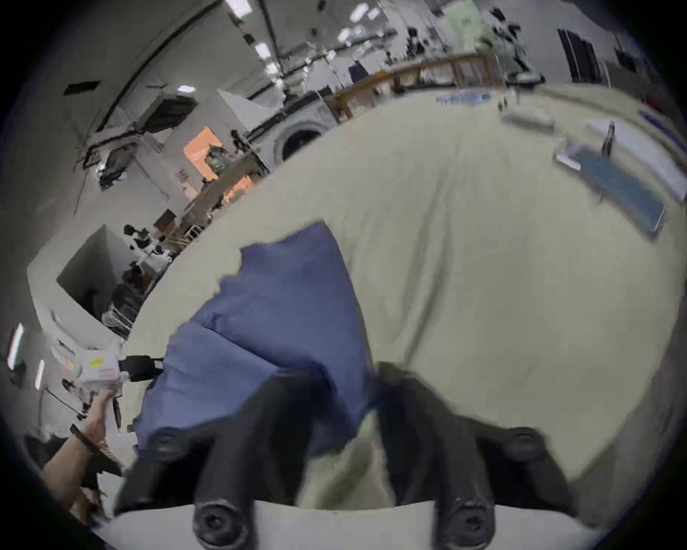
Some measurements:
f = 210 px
### Say which is nearer to the lens: pixel (336, 383) or pixel (384, 253).
pixel (336, 383)

### Out of pixel (395, 351) and pixel (284, 151), which is closer in?
pixel (395, 351)

### Say which is more distant from the camera: pixel (350, 390) or pixel (210, 187).
pixel (210, 187)

### Report the point-to-point distance between pixel (245, 120) and pixel (284, 151). A rough figure will do.
556 cm

### Camera-to-pixel (245, 120) range? A rough figure will do.
462 cm

### Please estimate how far pixel (350, 390) lies from pixel (210, 187). A rough figure will do.
175 cm

